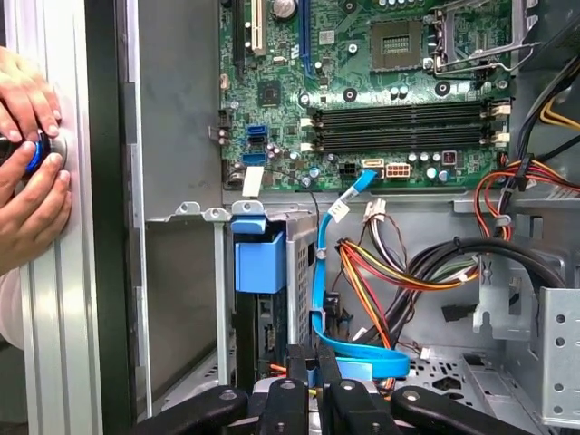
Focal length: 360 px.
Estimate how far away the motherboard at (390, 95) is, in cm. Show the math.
Real size ≈ 24.4 cm
Edges: (221, 95), (509, 95)
Size in pixels = 509 - 221 = 288 px
Distance from the camera = focal length * real size / size in pixels = 360 * 24.4 / 288 = 30.5 cm
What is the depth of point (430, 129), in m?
0.29
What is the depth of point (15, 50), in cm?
40.0
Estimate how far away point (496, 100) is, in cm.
27.4
